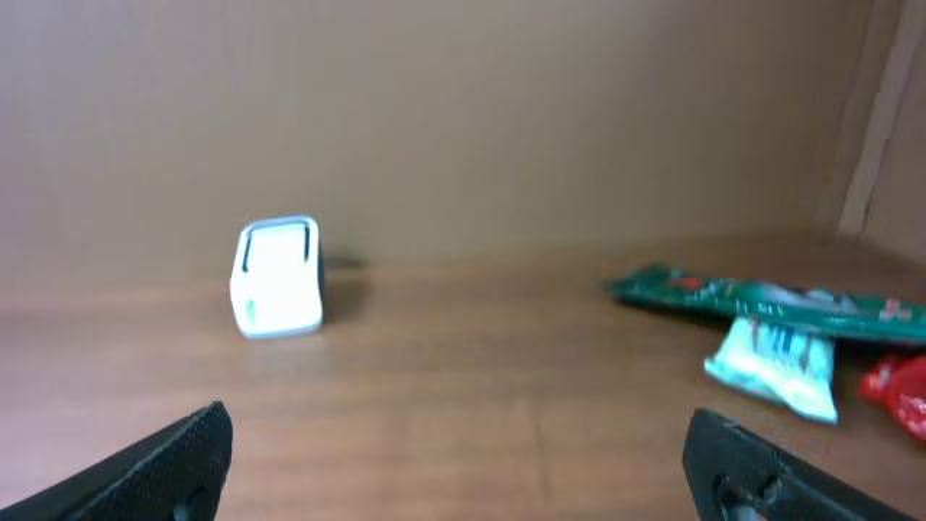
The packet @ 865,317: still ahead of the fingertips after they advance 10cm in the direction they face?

Yes

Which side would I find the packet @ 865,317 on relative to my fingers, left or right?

right

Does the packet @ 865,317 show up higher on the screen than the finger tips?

Yes

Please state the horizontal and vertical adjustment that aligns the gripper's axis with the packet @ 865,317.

Right: 31.4cm, down: 12.0cm

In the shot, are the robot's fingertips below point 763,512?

No

